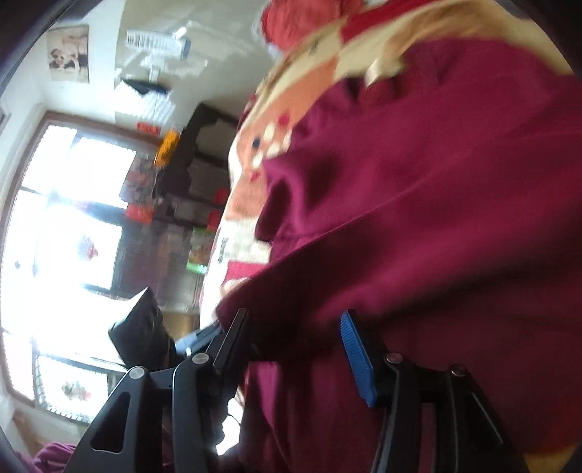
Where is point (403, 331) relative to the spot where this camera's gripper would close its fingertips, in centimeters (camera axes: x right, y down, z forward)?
(7.3, 1.3, 0.2)

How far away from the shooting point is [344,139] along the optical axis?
0.208m

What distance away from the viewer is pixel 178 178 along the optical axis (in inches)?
52.61

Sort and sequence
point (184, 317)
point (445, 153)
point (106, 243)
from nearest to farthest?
point (445, 153), point (106, 243), point (184, 317)

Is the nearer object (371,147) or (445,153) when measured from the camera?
(445,153)

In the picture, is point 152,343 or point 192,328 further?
point 192,328

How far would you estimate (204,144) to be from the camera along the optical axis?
2.003 metres

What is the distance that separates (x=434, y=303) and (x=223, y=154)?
2500 mm

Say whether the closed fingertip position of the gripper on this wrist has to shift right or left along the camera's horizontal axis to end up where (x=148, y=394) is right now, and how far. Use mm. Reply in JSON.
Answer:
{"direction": "left", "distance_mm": 54}

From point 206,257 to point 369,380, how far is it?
219.7cm

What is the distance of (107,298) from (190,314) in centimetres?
97.7

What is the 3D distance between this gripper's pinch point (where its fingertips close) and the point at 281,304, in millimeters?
48

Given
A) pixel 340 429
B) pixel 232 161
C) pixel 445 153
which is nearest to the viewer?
pixel 445 153

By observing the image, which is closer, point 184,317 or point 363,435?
point 363,435

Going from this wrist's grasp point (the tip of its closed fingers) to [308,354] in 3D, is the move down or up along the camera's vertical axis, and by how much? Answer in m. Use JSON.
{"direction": "down", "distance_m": 0.054}

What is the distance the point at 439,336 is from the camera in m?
0.110

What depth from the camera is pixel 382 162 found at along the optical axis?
0.556 feet

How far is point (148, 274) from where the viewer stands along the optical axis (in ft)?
6.482

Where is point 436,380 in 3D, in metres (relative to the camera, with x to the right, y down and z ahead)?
(0.056, 0.048, 0.064)

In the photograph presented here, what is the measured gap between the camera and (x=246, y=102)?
1.400m

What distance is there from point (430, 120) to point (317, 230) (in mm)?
150

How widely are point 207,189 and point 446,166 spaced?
255.6 centimetres

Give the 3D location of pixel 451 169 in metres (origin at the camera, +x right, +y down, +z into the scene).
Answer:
(0.105, -0.058, 0.112)

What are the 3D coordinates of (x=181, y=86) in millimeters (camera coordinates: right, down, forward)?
(-864, -1332, 1208)

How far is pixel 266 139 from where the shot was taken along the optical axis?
374mm

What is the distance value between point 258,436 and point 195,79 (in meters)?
1.935

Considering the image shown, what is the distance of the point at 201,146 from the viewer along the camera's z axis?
6.692 feet
